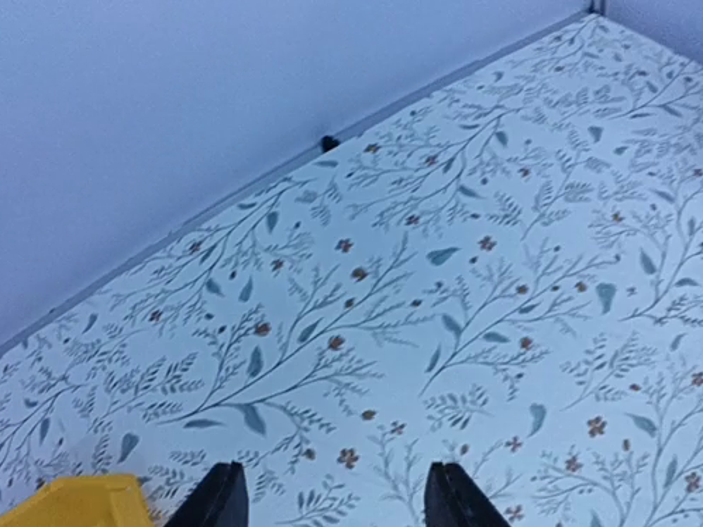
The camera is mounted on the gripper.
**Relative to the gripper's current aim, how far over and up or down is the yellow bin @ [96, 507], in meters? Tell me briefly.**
Translate 0.205 meters to the left and 0.261 meters down.

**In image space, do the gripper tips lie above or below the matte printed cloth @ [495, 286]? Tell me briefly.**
In the photo, the gripper tips are below the matte printed cloth @ [495, 286].

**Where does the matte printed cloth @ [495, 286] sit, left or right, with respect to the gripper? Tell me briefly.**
Easy: right.

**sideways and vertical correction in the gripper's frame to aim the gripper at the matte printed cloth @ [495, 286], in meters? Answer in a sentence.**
The gripper should go 0.143 meters to the right and 0.128 meters down.

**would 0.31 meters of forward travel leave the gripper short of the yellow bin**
No

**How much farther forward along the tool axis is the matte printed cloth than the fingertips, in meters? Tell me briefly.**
Approximately 0.296 meters.

